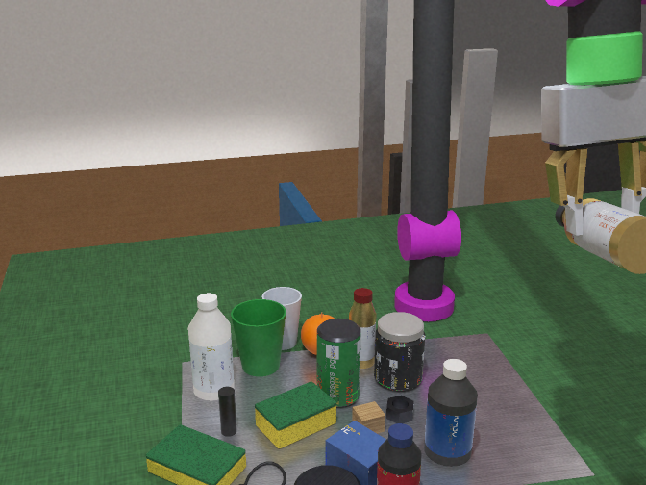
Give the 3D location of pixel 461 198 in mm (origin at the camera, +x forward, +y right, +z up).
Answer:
(2872, 571, 180)

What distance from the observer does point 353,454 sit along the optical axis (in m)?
0.896

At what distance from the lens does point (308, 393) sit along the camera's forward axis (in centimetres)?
102.8

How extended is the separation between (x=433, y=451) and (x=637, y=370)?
0.429 m

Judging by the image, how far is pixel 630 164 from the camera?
28.11 inches

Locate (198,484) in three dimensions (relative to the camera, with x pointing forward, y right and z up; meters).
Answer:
(0.884, -0.158, -0.308)

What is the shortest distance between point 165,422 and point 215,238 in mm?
688

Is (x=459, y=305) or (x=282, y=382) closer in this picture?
(x=282, y=382)

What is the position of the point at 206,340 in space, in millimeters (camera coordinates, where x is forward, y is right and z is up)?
(1029, -173, -145)

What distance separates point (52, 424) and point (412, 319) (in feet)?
1.852

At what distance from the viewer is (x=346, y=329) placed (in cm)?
103.1

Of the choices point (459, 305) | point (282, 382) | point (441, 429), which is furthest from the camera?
point (459, 305)

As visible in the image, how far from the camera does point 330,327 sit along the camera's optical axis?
3.399 feet

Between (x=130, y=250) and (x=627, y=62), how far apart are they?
119.4 cm

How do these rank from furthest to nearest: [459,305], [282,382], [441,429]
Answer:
[459,305]
[282,382]
[441,429]

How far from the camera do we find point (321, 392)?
1030mm

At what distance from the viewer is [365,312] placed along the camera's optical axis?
3.660 feet

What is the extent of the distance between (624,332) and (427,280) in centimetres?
36.3

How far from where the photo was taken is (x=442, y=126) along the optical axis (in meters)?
1.192

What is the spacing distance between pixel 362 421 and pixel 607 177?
1733mm

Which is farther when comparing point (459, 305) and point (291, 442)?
point (459, 305)

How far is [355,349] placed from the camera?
102.3cm
